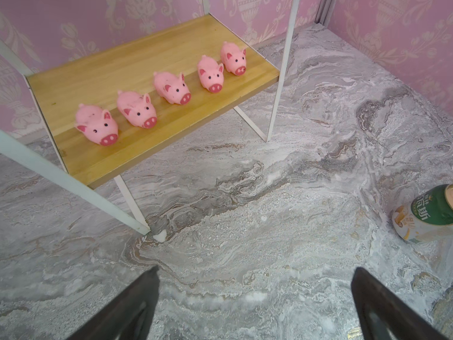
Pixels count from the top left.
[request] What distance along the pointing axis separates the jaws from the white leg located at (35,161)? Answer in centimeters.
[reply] around 7.6 cm
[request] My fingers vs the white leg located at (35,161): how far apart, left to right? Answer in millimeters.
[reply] 170 mm left
